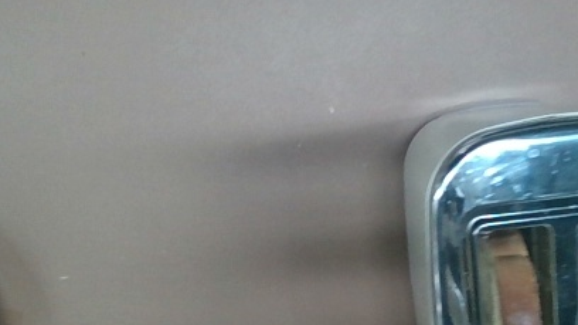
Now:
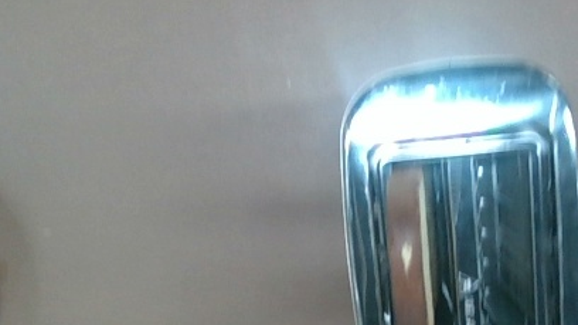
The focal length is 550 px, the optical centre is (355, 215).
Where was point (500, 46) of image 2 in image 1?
[565, 65]
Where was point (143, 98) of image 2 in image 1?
[168, 130]
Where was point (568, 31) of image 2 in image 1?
out of view
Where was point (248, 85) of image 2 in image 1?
[286, 113]
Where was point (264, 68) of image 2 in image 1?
[303, 94]
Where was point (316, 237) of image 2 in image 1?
[363, 276]
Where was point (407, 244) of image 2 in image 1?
out of view
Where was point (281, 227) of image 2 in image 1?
[324, 266]
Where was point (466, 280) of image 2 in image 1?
out of view
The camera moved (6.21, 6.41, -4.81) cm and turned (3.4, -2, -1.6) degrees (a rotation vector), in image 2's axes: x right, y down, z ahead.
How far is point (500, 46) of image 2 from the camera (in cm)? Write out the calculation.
Same point in image 1: (565, 65)
Lens distortion: small
With the camera's turn undone = (565, 65) rotated by (-3.4, 2, 1.6) degrees = (588, 104)
Disparity in x = 588 - 500 = 88 px
Pixels from centre = 588 - 355 = 233 px
Depth = (focal length · move right - pixels from centre · move ahead) / disparity = (550 · 6.21 - 233 · (-4.81)) / 88 = (3415.5 - (-1120.73)) / 88 = 4536.23 / 88 = 51.5 cm
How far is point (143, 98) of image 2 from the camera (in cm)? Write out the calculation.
Same point in image 1: (168, 130)
Lens distortion: small
With the camera's turn undone = (168, 130) rotated by (-3.4, 2, 1.6) degrees = (192, 159)
Disparity in y = 159 - 98 = 61 px
Pixels from centre = 159 - 215 = -56 px
Depth = (focal length · move down - pixels from centre · move ahead) / disparity = (550 · 6.41 - (-56) · (-4.81)) / 61 = (3525.5 - 269.36) / 61 = 3256.14 / 61 = 53.4 cm
